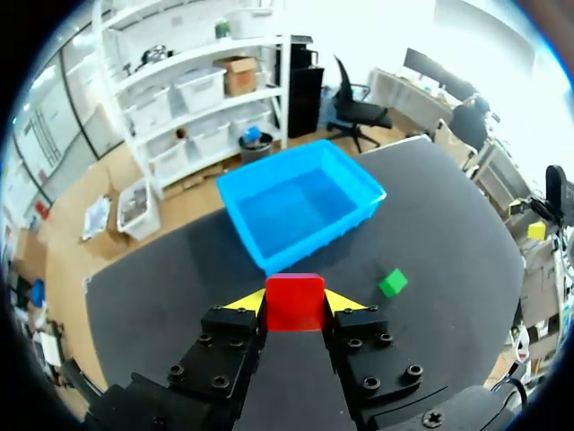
> Depth check: which is nearer the camera, the red cube seen at (293, 303) or pixel (296, 57)?
the red cube seen at (293, 303)
> In this image, which is closer: pixel (286, 233) or pixel (192, 150)?
pixel (286, 233)
> Of the two, pixel (378, 92) and pixel (189, 211), which is closest to the camera?
pixel (189, 211)
> Tell me the distance between the camera and pixel (434, 147).
53.7 centimetres
